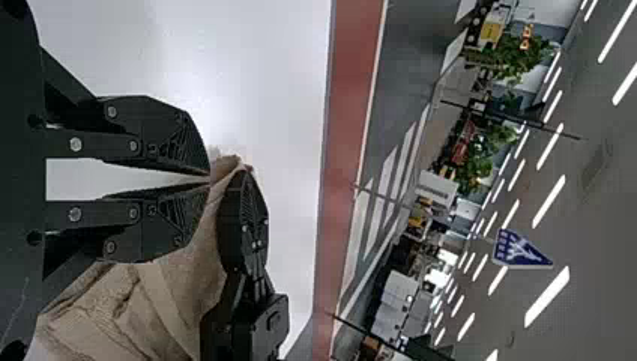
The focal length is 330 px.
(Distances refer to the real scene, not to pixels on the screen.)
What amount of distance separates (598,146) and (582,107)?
219.5 centimetres

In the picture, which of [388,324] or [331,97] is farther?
[388,324]

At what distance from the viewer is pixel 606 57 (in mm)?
6372

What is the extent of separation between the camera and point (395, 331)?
893.4 centimetres

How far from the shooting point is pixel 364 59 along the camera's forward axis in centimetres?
272.5

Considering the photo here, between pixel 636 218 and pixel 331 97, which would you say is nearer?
pixel 331 97

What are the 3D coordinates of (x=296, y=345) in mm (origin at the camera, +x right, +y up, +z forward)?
(-269, -2030, 3962)

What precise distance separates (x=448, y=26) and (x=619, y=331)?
477.5cm

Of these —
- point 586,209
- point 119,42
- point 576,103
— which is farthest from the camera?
point 576,103

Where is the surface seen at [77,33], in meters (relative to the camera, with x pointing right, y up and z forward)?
(-0.144, 0.087, 0.192)

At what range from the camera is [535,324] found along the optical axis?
4701mm

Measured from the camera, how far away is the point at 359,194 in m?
4.146

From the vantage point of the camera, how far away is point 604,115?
5.245 meters

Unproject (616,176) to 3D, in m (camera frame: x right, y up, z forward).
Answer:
(3.760, 0.031, 4.065)

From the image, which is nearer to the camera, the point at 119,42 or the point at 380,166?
the point at 119,42

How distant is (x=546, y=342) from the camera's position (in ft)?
13.739

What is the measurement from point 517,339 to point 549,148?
4.915 metres

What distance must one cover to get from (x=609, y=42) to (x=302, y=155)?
8.987 metres

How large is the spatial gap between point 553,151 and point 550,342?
16.161 feet

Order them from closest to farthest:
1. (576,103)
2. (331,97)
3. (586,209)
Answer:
(331,97) < (586,209) < (576,103)

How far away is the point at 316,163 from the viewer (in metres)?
0.560

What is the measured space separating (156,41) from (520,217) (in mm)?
9236

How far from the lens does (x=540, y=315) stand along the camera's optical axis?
467.9 centimetres
